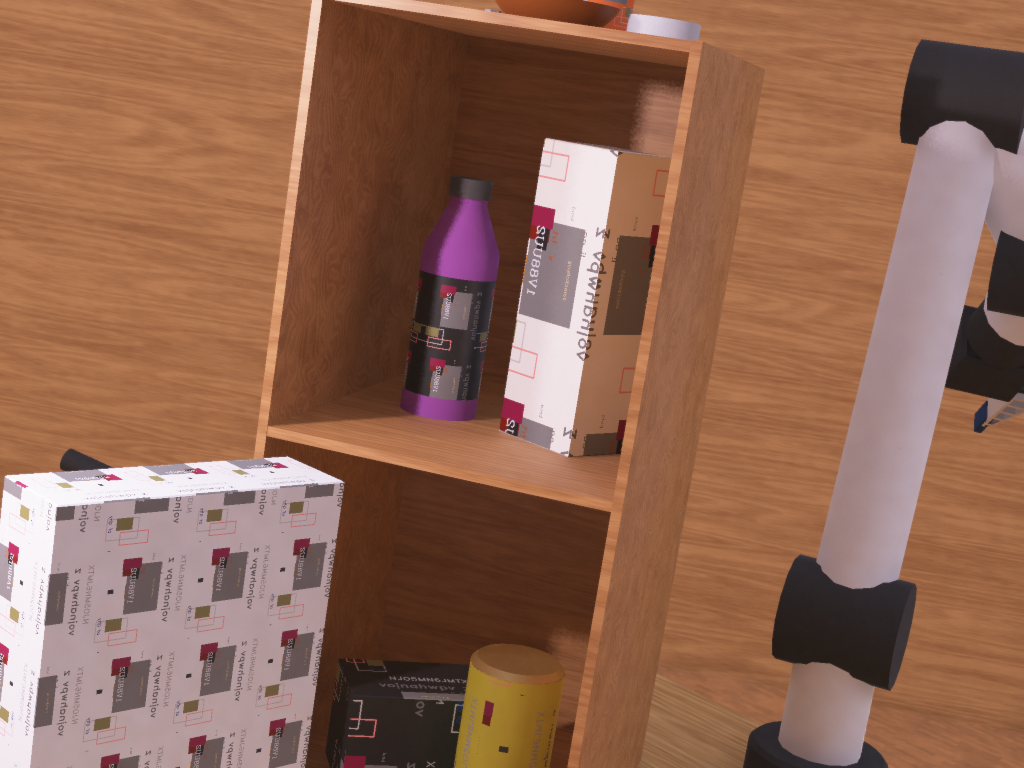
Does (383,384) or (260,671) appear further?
(383,384)

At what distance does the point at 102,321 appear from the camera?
12.320 ft

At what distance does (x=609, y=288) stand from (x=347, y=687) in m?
0.35

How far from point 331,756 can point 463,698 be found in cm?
11.3

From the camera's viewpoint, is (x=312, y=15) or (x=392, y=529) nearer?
(x=312, y=15)

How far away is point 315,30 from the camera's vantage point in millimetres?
960

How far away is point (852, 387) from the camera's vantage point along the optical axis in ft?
11.78

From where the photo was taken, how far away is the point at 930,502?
361.6 cm

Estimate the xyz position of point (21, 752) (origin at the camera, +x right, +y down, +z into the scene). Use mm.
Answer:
(-254, 191, 821)

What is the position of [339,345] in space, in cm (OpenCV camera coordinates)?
(-12.0, -2.7, 110.0)

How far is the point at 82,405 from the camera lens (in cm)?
379.5

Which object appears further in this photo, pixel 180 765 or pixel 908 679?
pixel 908 679

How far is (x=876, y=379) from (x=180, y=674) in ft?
2.04

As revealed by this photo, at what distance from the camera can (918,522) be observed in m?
3.63

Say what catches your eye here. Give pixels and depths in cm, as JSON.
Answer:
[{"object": "bottle", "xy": [453, 307], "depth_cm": 108.7}]

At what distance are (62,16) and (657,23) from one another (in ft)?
9.49

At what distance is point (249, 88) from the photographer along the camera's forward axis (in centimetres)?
362.5

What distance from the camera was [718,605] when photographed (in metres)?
3.71
